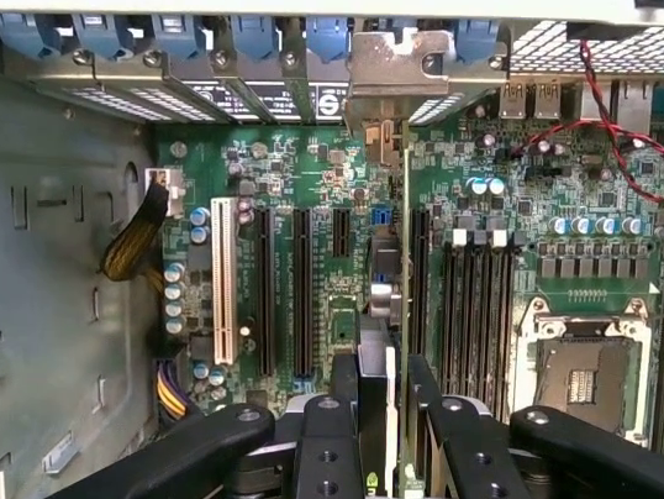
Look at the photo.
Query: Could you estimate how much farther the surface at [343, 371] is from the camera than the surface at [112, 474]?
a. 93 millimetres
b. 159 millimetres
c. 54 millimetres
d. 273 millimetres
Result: c.
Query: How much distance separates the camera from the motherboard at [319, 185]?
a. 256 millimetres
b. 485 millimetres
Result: a.
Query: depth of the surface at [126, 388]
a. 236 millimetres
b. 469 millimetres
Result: a.
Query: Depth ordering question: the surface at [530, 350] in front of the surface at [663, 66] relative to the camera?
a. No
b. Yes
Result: a.
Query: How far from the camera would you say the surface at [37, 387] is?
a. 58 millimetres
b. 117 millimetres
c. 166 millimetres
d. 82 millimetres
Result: c.
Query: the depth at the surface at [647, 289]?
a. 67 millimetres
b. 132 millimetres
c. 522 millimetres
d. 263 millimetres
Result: d.
